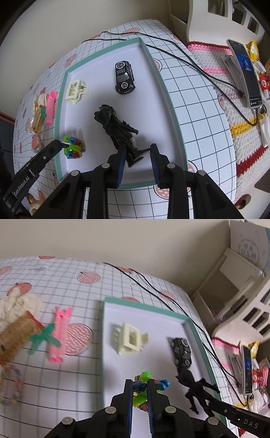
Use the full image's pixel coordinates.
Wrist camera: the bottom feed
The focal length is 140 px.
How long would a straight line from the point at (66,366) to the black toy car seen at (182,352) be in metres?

0.215

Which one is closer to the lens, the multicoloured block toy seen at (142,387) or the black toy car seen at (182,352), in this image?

multicoloured block toy

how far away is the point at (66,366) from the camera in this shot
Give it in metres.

0.189

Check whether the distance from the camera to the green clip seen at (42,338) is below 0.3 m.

Yes

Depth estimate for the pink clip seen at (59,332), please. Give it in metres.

0.196

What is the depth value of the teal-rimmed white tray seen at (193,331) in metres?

0.337

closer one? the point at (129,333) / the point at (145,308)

point at (129,333)

